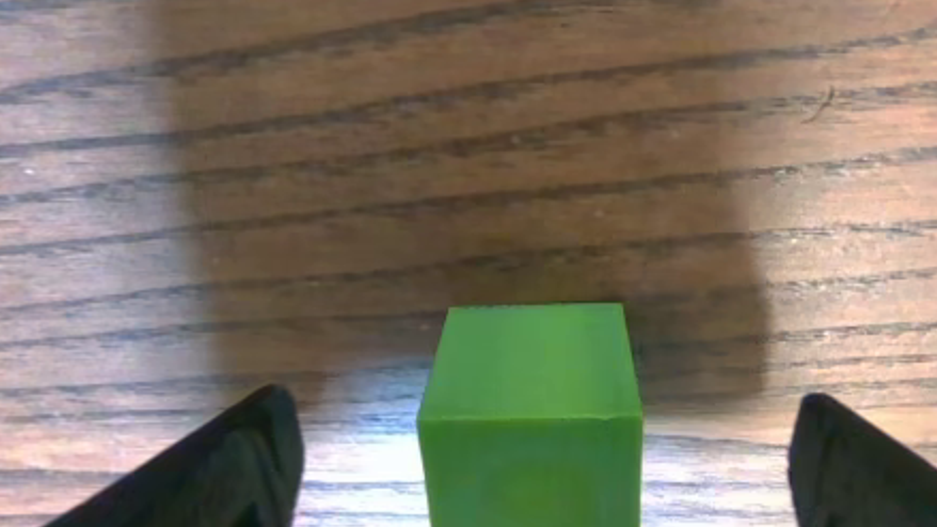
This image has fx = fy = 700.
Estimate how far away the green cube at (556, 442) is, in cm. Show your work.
Real size ≈ 2.5 cm
Edge pixels: (421, 445), (641, 441)
Size in the image = √((641 - 421)² + (445 - 441)²) = 220 px
Depth = focal length · real size / size in the image = 700 · 2.5 / 220 = 8.0 cm
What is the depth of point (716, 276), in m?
0.105
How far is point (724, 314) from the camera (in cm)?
10.7
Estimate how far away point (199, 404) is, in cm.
11.3
